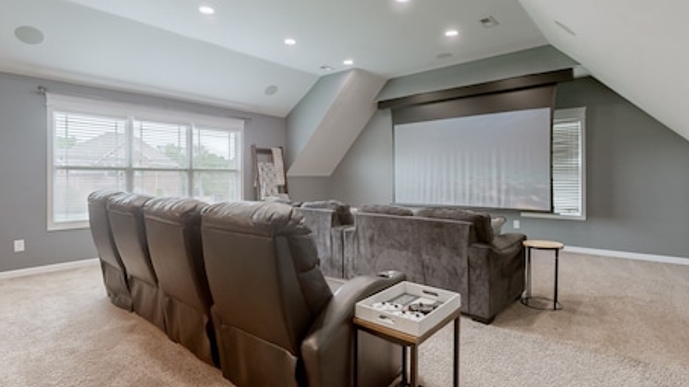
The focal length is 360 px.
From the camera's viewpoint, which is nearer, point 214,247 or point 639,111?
point 214,247

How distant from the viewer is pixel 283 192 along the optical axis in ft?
24.5

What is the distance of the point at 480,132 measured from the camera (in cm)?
602

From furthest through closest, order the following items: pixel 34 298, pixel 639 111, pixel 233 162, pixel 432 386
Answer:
pixel 233 162 → pixel 639 111 → pixel 34 298 → pixel 432 386

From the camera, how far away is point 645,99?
393cm

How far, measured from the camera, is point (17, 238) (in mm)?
4448

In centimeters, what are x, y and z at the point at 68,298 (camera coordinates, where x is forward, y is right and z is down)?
(365, -273, 103)

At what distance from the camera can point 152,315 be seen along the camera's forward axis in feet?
9.67

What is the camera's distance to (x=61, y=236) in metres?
4.80

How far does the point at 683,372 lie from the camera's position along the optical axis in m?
2.28

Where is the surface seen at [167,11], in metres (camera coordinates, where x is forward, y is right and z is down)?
(3.89, -1.94, -2.01)

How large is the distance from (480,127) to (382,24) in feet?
8.82

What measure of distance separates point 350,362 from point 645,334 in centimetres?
247

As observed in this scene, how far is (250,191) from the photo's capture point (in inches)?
280

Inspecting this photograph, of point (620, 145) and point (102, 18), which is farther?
point (620, 145)

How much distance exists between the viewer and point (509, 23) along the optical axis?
4.25 meters

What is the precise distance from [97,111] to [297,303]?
5012 millimetres

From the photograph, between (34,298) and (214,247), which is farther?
(34,298)

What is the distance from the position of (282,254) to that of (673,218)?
560 centimetres

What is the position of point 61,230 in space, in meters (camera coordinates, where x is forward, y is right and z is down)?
(4.80, -3.71, 0.47)

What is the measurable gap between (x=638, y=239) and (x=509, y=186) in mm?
1761

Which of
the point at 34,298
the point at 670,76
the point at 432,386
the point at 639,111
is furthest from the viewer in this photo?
the point at 639,111

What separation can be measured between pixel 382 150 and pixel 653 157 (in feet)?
14.0
